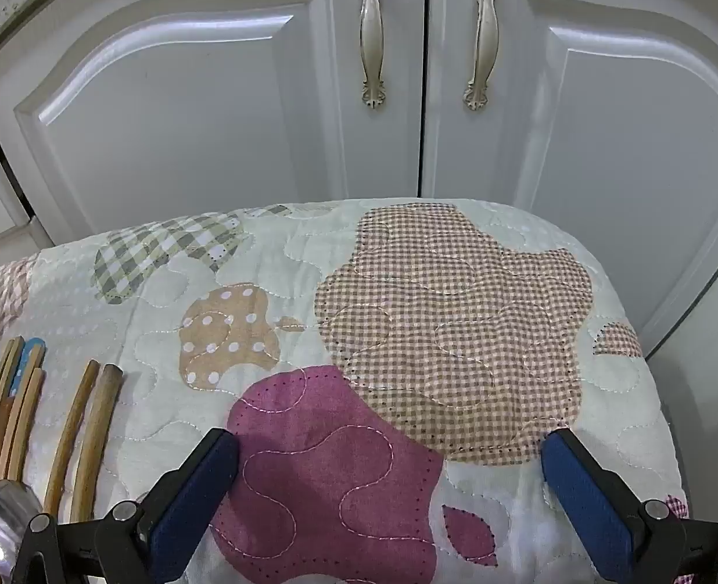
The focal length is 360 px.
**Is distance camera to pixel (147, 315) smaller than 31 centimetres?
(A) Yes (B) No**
A

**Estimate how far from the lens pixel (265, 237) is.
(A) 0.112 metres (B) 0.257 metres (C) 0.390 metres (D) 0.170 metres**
D

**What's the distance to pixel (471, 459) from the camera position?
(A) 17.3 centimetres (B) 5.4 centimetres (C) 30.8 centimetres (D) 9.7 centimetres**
D

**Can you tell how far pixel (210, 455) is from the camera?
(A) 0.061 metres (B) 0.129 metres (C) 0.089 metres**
C

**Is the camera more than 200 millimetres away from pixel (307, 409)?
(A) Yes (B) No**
B

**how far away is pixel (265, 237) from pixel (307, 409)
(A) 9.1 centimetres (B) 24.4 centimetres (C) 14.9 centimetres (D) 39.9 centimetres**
A

